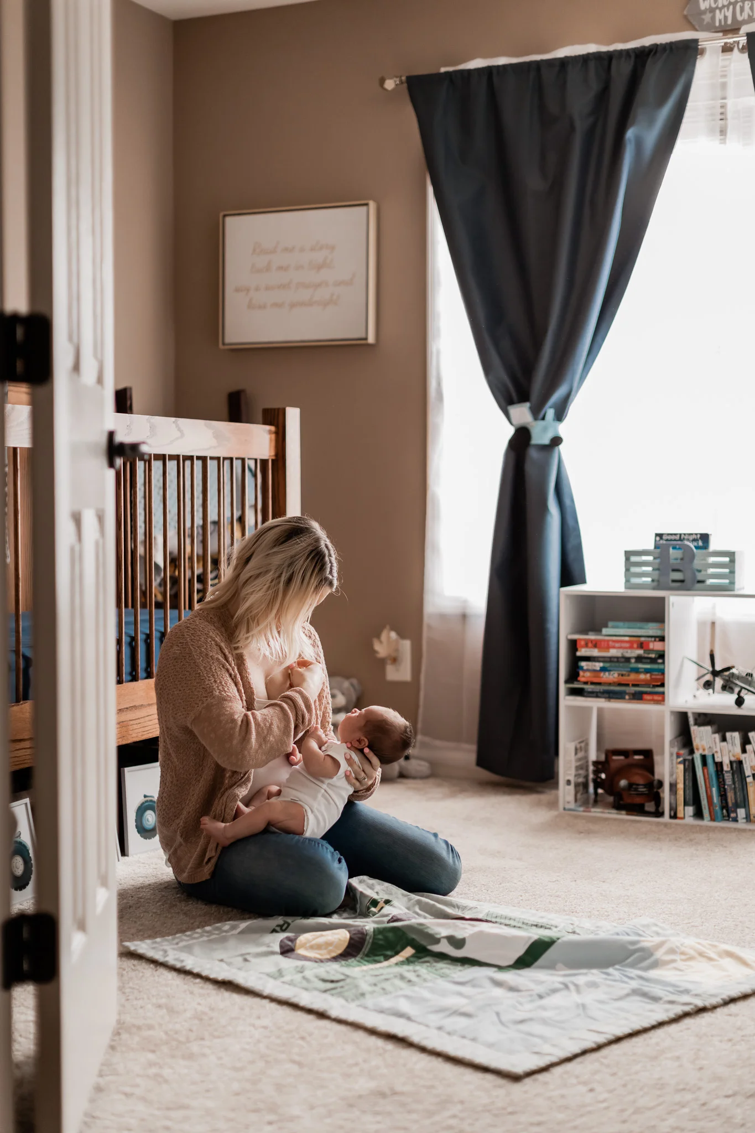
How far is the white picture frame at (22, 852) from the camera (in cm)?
221.9
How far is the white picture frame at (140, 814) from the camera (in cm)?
256.8
